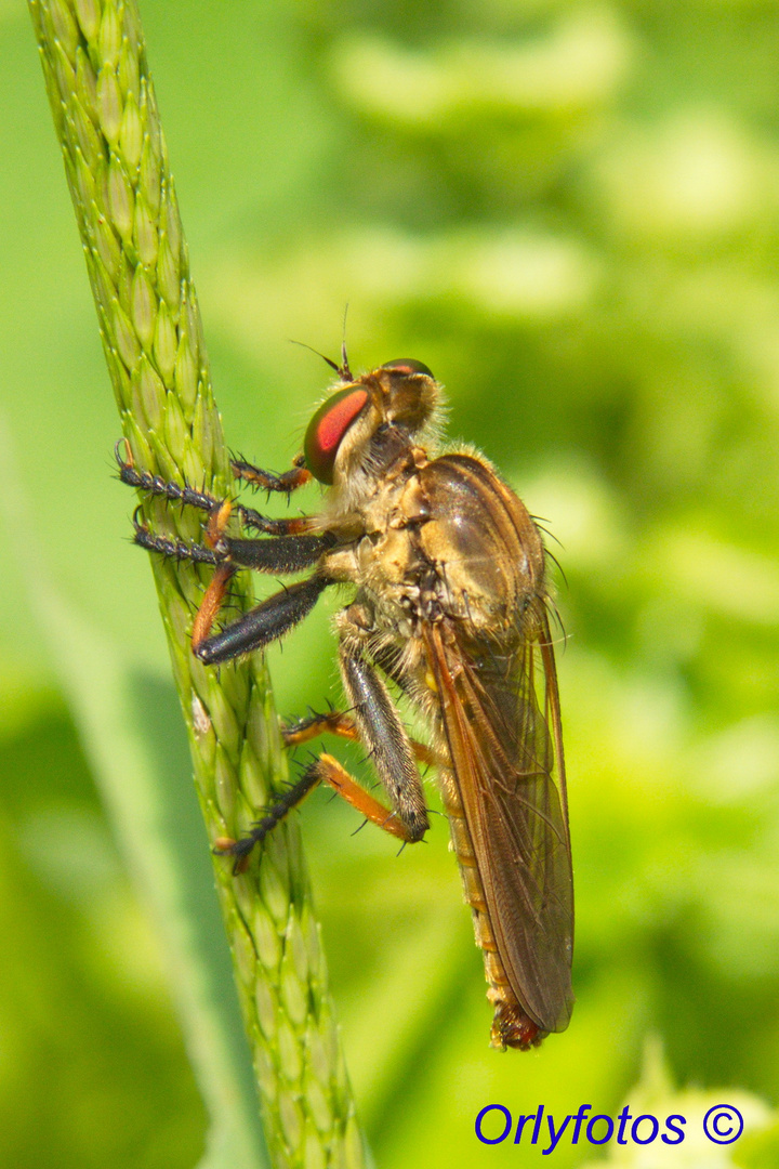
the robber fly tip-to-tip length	2.2 cm
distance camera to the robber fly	5.3 cm
